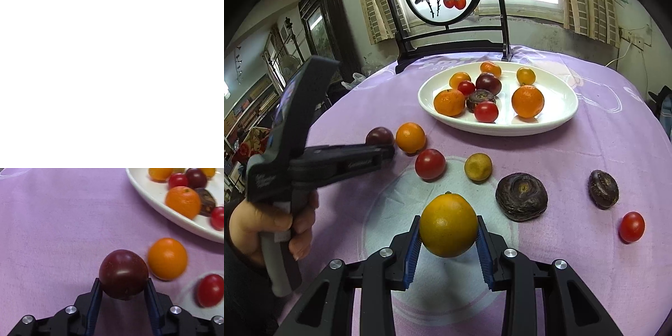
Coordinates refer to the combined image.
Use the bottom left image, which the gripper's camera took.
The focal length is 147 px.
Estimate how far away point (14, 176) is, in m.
0.237
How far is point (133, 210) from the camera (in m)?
0.185
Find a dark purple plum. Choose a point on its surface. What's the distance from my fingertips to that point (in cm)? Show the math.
Where the fingertips would meet: at (122, 284), depth ≈ 13.1 cm
Dark purple plum: at (123, 274), depth ≈ 9.9 cm
Forward = object depth - fingertip depth = 9.9 - 13.1 = -3.2 cm
Right of the fingertips ≈ 0.1 cm
Down from the fingertips ≈ -1.6 cm
Straight-line distance = sqrt(forward^2 + right^2 + down^2) = sqrt((-3.2)^2 + 0.1^2 + (-1.6)^2) = 3.6 cm
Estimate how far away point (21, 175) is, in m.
0.237
